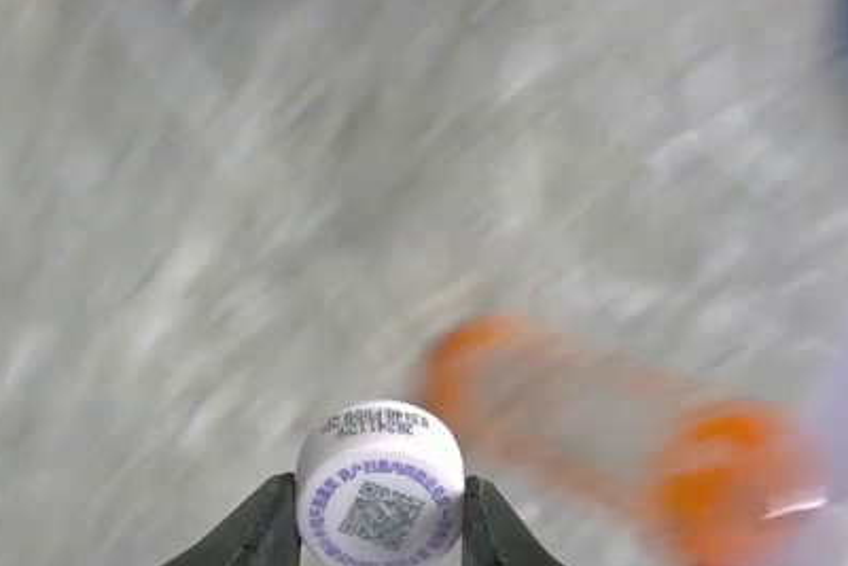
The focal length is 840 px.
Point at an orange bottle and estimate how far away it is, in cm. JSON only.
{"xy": [711, 469], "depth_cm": 29.3}
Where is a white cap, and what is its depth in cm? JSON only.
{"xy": [380, 469], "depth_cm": 14.1}
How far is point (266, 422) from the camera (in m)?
0.379
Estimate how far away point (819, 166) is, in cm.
58.5
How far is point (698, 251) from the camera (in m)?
0.532
